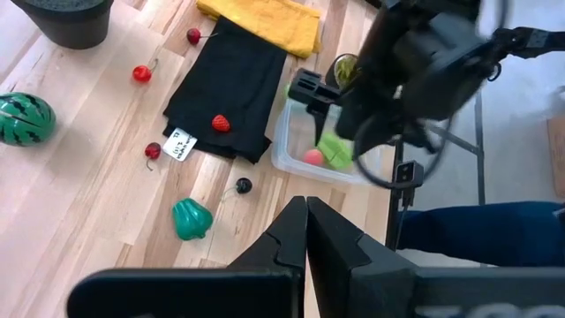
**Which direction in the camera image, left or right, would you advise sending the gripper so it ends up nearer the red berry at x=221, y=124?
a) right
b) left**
b)

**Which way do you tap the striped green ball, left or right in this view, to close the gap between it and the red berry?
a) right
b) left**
a)

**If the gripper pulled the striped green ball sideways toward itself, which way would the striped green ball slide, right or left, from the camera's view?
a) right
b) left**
a)

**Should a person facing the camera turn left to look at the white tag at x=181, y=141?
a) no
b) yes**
a)

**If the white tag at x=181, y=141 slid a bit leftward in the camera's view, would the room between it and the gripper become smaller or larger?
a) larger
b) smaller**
a)

